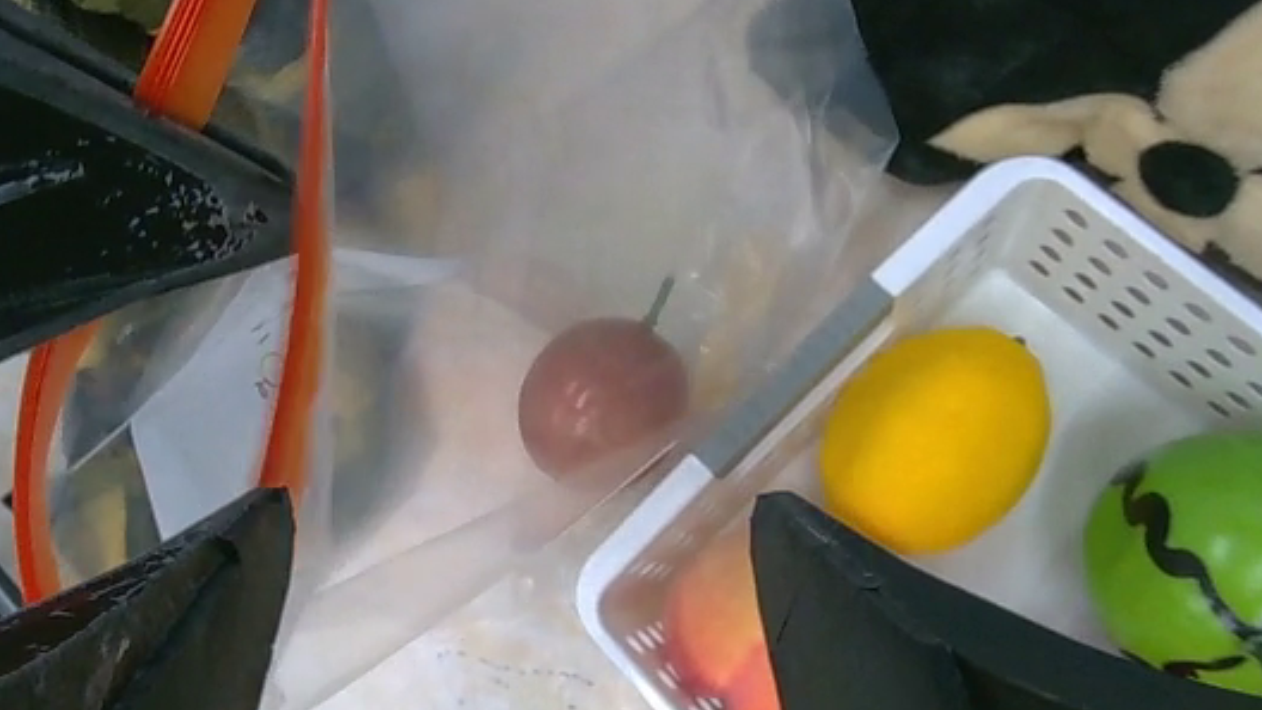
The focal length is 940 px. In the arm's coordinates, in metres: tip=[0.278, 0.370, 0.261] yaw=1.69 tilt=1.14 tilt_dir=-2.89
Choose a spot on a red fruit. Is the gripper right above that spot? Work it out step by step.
Red fruit: pixel (715, 634)
Going straight down, the gripper lands at: (680, 568)
Error right in the image ≈ 0.013 m
Error up in the image ≈ -0.022 m
Image right, in the arm's axes = (cos(yaw), sin(yaw)) = (cos(1.69), sin(1.69)) = (-0.119, 0.993)
Image up, in the arm's axes = (-sin(yaw), cos(yaw)) = (-0.993, -0.119)
Move = error right × image right + error up × image up = 0.013 × (-0.119, 0.993) + (-0.022) × (-0.993, -0.119) = (0.020, 0.016) m
New position = tip + move = (0.278, 0.370) + (0.020, 0.016) = (0.298, 0.386) m
Distance to move = √(0.020² + 0.016²) = 0.026 m
Lined up (within 0.02 m)? 0.026 ≥ 0.02, so no
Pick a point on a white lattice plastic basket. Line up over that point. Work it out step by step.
White lattice plastic basket: pixel (1155, 350)
Going straight down, the gripper lands at: (680, 568)
Error right in the image ≈ 0.163 m
Error up in the image ≈ 0.072 m
Image right, in the arm's axes = (cos(yaw), sin(yaw)) = (cos(1.69), sin(1.69)) = (-0.119, 0.993)
Image up, in the arm's axes = (-sin(yaw), cos(yaw)) = (-0.993, -0.119)
Move = error right × image right + error up × image up = 0.163 × (-0.119, 0.993) + 0.072 × (-0.993, -0.119) = (-0.091, 0.153) m
New position = tip + move = (0.278, 0.370) + (-0.091, 0.153) = (0.187, 0.523) m
Distance to move = √((-0.091)² + 0.153²) = 0.178 m
Lined up to begin with (within 0.02 m)? 0.178 ≥ 0.02, so no
